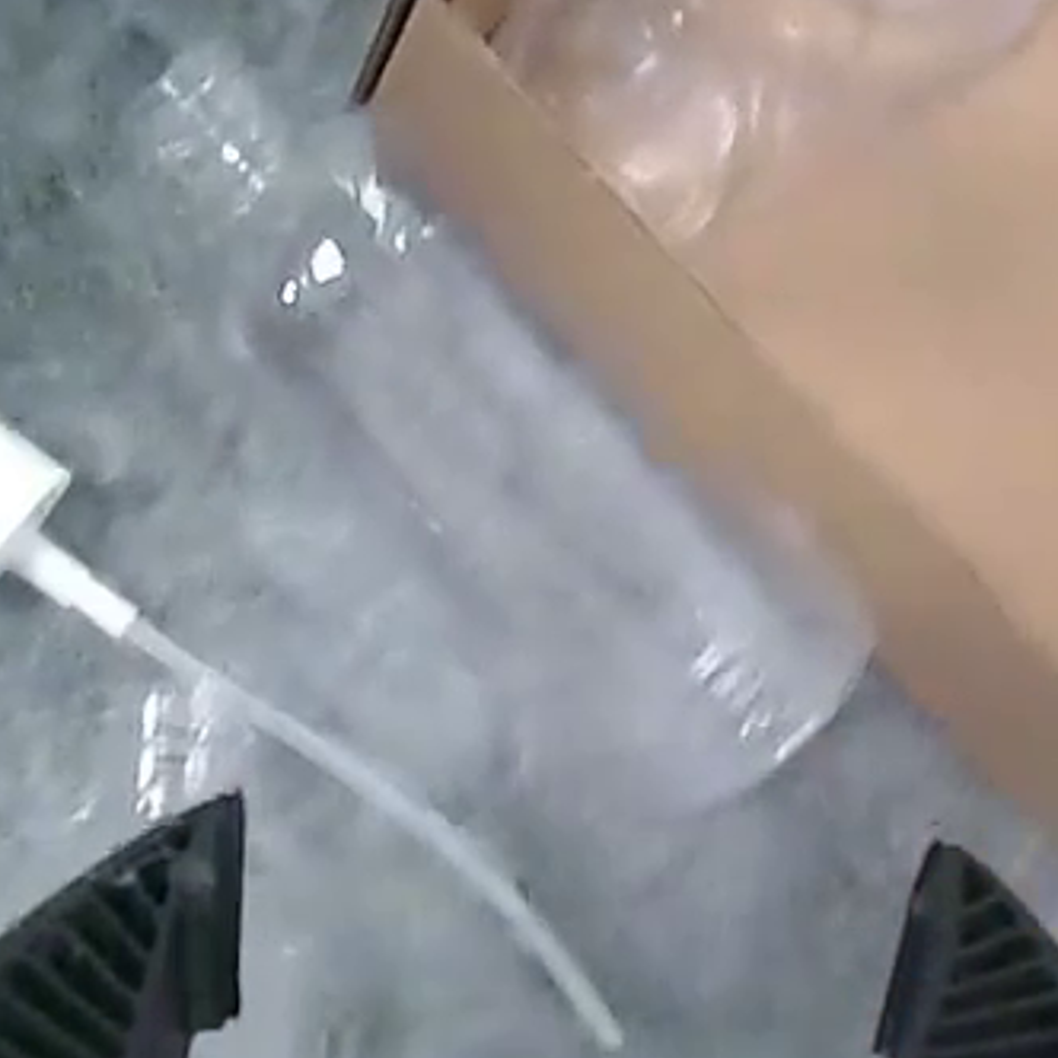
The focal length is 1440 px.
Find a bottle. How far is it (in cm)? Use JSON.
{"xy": [670, 654], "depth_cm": 21.7}
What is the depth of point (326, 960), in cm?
21.3
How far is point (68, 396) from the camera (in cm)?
20.4
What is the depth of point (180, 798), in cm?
20.8
